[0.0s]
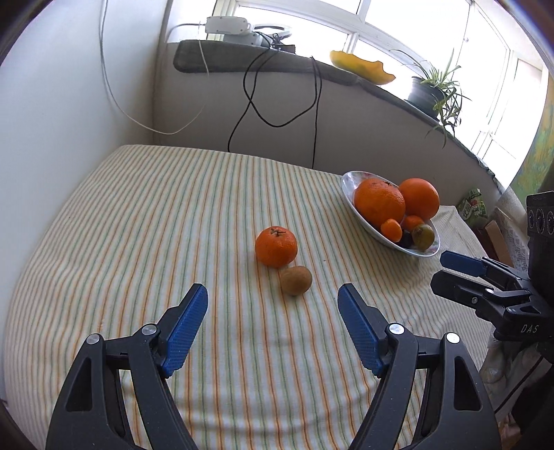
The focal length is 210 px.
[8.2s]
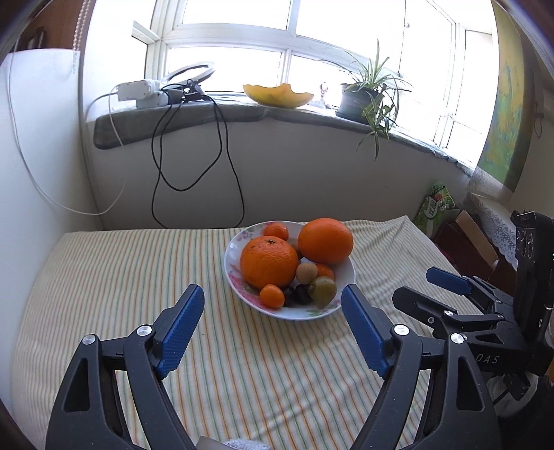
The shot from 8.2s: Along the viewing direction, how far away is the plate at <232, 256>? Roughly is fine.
It's 28cm away.
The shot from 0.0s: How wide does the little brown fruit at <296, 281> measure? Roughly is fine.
roughly 3cm
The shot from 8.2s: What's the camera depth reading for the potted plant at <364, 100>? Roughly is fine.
About 45cm.
